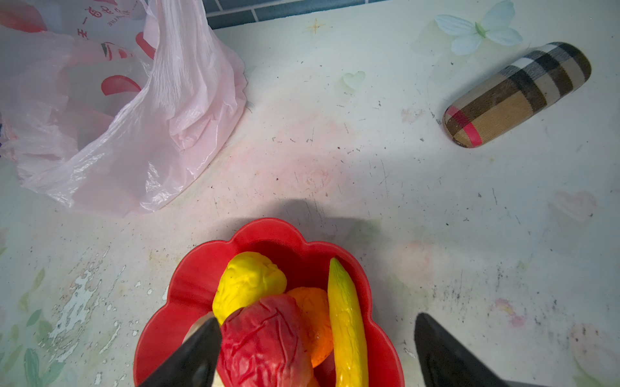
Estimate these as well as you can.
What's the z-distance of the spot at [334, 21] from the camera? It's roughly 37.9 centimeters from the lens.
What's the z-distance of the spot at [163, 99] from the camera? It's roughly 24.6 centimeters from the lens.
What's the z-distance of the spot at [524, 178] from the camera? It's roughly 24.8 centimeters from the lens.
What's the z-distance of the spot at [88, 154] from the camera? It's roughly 22.4 centimeters from the lens.
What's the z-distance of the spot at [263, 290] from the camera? It's roughly 20.2 centimeters from the lens.
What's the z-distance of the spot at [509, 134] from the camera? It's roughly 26.5 centimeters from the lens.
